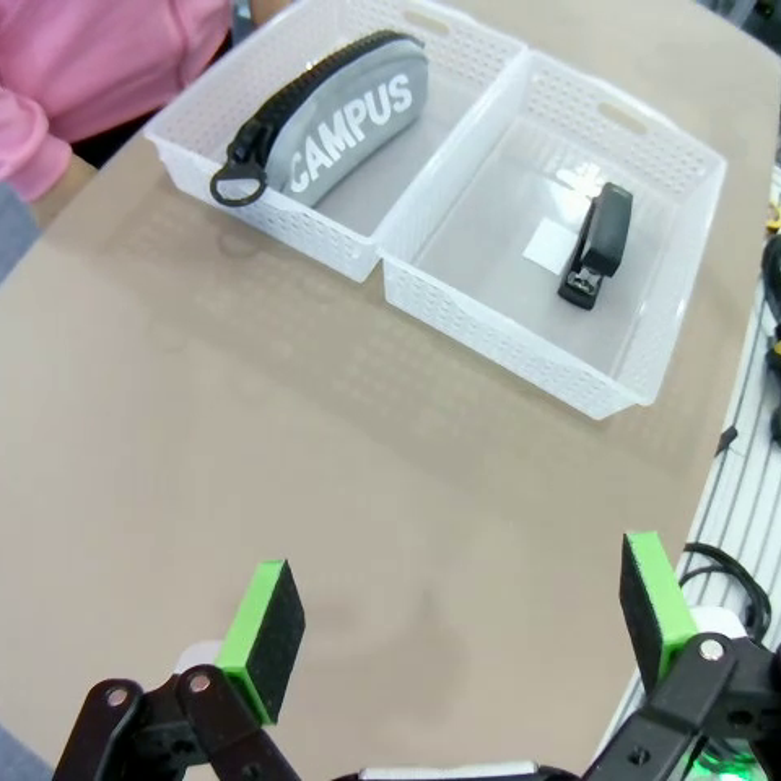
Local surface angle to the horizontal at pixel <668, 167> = 84 degrees
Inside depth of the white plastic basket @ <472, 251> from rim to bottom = 72 mm
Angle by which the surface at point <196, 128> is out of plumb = 11 degrees
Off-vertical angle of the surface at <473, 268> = 89 degrees
